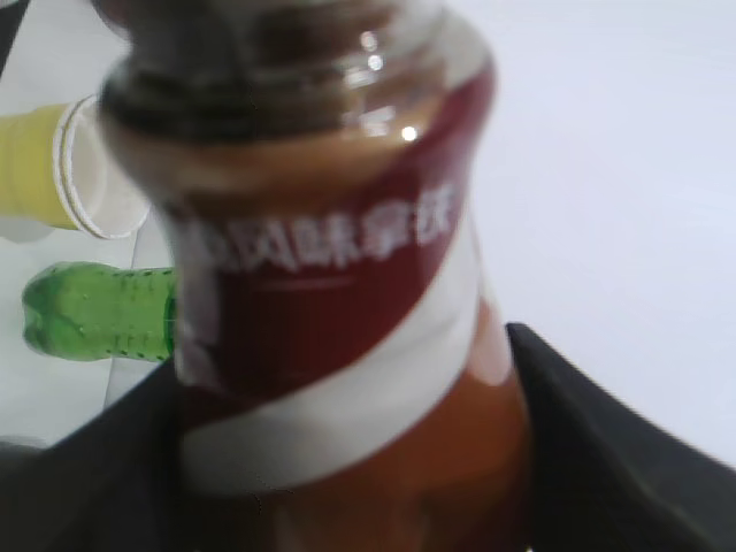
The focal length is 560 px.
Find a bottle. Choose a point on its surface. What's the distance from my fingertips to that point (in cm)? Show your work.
Where the fingertips would meet: at (365, 373), depth ≈ 12.1 cm
Bottle: at (90, 311), depth ≈ 33.8 cm
Forward = object depth - fingertip depth = 33.8 - 12.1 = 21.7 cm
Right of the fingertips ≈ -16.6 cm
Down from the fingertips ≈ 0.8 cm
Distance = sqrt(forward^2 + right^2 + down^2) = sqrt(21.7^2 + (-16.6)^2 + 0.8^2) = 27.3 cm
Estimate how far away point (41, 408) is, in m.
0.34
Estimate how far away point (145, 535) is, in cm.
8.0
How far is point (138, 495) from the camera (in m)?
0.08
